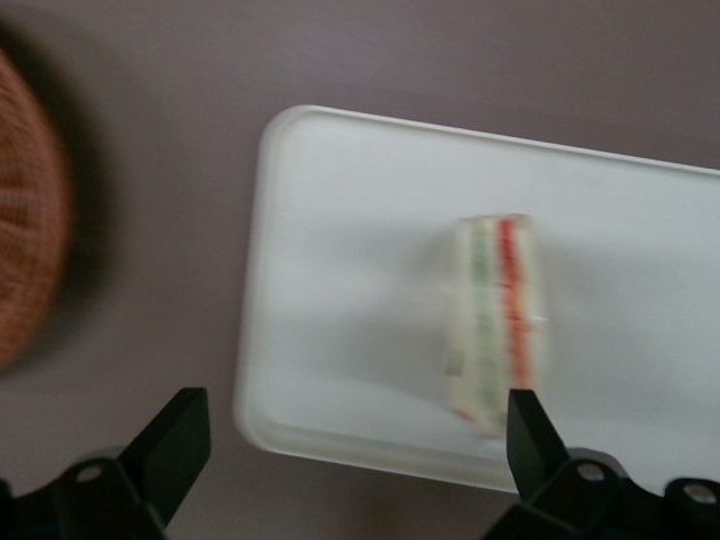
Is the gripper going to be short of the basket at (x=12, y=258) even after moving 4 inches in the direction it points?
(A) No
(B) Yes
B

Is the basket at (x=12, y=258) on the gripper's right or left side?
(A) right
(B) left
B

